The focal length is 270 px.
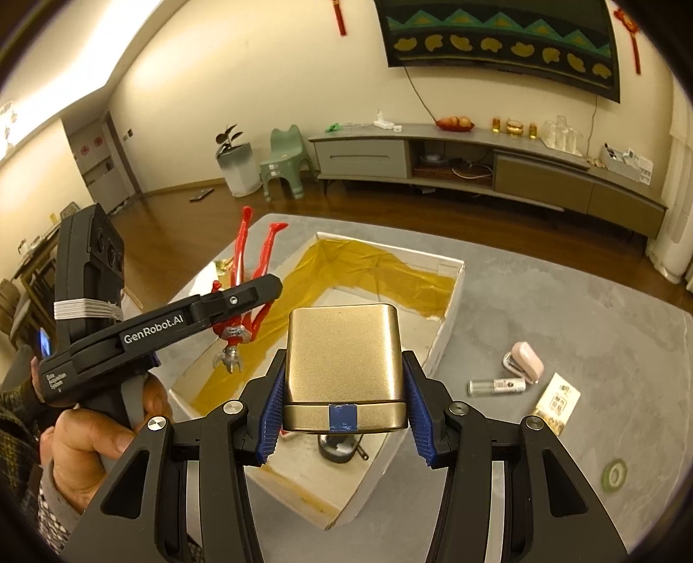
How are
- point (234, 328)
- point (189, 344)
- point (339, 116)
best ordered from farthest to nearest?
point (339, 116), point (189, 344), point (234, 328)

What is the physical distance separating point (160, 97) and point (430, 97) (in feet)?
10.381

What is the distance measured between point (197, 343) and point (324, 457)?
1.048 ft

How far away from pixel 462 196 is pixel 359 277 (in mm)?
1447

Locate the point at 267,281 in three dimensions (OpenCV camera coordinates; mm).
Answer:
(-52, -4, 179)

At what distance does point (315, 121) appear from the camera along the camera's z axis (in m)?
1.734

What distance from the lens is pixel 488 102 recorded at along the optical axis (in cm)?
111.9

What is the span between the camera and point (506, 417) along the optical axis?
10.11 inches

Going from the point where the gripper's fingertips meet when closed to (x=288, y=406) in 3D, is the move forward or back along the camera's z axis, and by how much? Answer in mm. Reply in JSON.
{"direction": "back", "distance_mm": 38}

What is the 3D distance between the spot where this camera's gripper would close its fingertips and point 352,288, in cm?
31.8

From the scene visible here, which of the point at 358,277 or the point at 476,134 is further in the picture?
the point at 476,134

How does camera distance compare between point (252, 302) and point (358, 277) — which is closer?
point (252, 302)

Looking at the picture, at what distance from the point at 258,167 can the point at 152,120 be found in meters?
2.169

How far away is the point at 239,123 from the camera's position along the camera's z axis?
2.005 metres

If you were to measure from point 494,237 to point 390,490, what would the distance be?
4.307ft

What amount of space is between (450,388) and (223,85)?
2.744 m

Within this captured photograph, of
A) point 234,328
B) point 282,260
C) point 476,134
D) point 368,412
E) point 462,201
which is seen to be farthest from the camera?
point 462,201

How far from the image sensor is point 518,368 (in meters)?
0.292

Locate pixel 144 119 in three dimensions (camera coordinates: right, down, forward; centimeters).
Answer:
(-285.8, -242.1, 246.4)

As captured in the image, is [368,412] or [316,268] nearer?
[368,412]

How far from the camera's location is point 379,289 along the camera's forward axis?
1.357 ft

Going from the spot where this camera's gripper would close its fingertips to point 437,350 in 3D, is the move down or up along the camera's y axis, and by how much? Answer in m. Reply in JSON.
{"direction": "down", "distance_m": 0.027}

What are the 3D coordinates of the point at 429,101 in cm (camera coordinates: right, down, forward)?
(53.1, -114.6, 129.8)

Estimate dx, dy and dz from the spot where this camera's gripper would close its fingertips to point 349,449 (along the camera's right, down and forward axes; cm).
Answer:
(0.6, 14.7, 13.3)

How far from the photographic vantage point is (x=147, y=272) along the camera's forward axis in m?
1.685

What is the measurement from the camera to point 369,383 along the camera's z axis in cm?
9.2

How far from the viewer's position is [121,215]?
139.93 inches
